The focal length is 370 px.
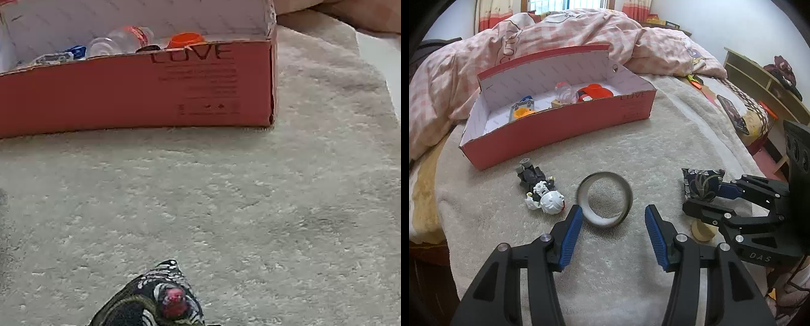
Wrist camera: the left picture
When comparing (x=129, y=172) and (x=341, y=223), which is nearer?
(x=341, y=223)

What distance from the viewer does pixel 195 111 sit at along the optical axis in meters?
0.218

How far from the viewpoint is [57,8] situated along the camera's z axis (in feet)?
1.145

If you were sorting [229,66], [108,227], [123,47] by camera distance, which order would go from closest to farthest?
[108,227]
[229,66]
[123,47]

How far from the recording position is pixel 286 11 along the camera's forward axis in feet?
1.133

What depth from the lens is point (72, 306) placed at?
136 mm

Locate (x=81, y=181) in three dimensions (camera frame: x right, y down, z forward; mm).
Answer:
(-65, 9, 198)

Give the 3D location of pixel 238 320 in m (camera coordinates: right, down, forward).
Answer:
(0.015, 0.056, 0.126)

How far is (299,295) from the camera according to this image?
131mm

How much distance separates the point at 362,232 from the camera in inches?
5.87

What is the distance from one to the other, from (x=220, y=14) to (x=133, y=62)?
170 millimetres

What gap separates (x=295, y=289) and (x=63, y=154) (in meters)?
0.159

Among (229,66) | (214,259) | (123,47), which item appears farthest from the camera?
(123,47)

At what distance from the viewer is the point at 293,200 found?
168 mm

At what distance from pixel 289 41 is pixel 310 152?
6.48 inches

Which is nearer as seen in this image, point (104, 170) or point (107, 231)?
point (107, 231)

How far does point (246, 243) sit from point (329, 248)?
0.115 feet

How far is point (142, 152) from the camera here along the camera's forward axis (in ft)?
0.695

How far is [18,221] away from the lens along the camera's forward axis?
179 millimetres

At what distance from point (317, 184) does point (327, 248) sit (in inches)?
1.51

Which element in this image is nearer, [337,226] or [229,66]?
[337,226]

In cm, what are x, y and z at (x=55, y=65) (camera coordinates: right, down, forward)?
(-8.4, -6.2, 20.8)

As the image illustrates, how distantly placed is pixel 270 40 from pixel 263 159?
0.063m
